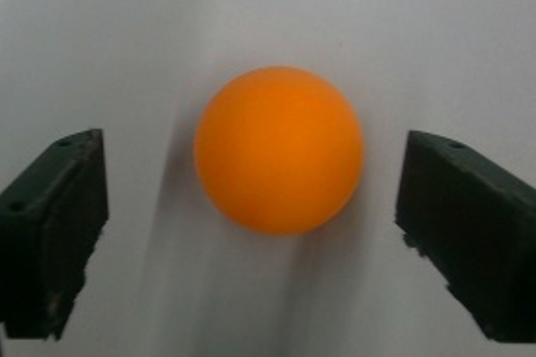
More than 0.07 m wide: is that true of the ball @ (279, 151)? No.
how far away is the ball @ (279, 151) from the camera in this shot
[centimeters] 9.2
